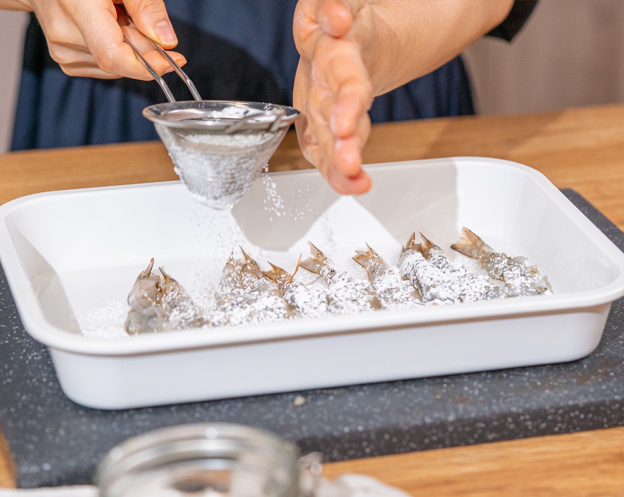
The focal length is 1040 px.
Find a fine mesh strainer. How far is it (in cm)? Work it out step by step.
Location: (216, 139)
Edges: (125, 39), (263, 168)
Apparent span = √((263 - 125)² + (168 - 39)²) = 189 px
Real span ≈ 9.0 cm
Depth = focal length × real span / apparent span = 1040 × 9.0 / 189 = 49.5 cm
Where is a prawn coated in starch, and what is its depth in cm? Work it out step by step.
Location: (503, 266)
Edges: (458, 238), (551, 293)
Apparent span = √((551 - 458)² + (293 - 238)²) = 108 px
Real span ≈ 5.5 cm
Depth = focal length × real span / apparent span = 1040 × 5.5 / 108 = 53.0 cm
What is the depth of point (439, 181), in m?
0.60
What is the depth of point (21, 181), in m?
0.69
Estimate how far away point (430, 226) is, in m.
0.60
